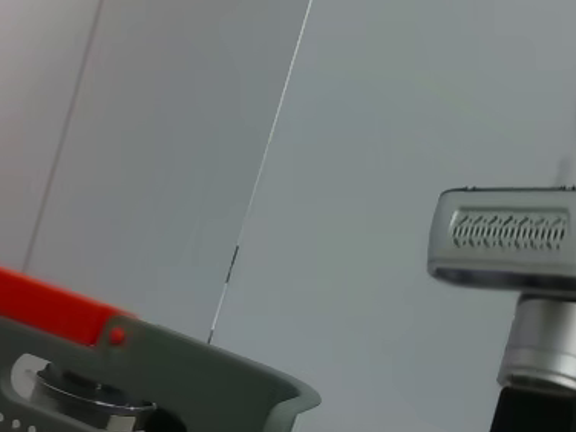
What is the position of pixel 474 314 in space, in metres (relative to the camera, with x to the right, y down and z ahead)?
(0.184, 0.098, 0.918)

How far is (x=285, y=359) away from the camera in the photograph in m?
0.986

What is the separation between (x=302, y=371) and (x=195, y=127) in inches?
11.67

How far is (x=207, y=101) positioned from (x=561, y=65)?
341 millimetres

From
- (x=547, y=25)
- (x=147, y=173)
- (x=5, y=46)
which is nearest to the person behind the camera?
(x=5, y=46)

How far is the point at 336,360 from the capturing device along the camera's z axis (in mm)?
965

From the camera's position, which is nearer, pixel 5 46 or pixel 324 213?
pixel 5 46

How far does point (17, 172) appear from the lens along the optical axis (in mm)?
633

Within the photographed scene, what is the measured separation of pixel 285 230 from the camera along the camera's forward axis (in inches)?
38.88

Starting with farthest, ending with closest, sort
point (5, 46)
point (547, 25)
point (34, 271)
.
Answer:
point (547, 25), point (34, 271), point (5, 46)

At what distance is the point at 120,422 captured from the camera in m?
0.619

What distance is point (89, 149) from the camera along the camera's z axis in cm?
69.9

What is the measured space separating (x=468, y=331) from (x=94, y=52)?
18.26 inches

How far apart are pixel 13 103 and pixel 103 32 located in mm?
97

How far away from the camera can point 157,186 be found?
2.650 feet

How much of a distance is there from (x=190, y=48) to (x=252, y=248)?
10.97 inches

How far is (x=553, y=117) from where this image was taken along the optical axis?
0.900 metres

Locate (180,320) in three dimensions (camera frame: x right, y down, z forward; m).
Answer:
(-0.108, 0.105, 0.932)

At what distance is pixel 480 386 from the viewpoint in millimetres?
914

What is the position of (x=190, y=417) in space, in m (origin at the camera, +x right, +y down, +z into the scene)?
(-0.048, 0.100, 0.461)

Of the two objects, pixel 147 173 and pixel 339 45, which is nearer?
pixel 147 173

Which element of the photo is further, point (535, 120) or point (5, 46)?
point (535, 120)

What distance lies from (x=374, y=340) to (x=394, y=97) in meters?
0.250
